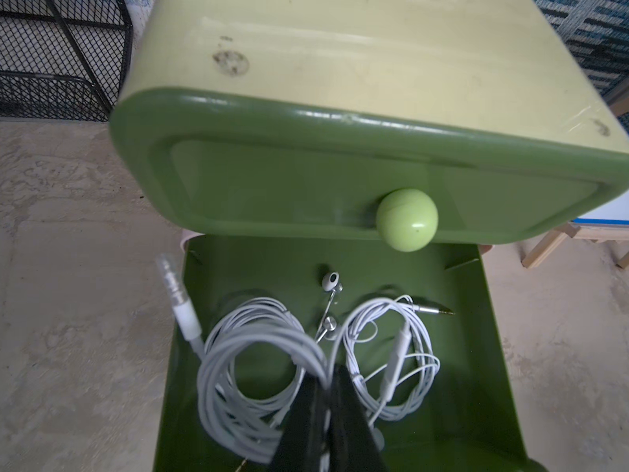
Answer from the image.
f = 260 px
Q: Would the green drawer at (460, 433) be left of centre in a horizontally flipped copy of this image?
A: yes
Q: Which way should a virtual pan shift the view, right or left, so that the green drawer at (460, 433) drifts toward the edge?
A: left
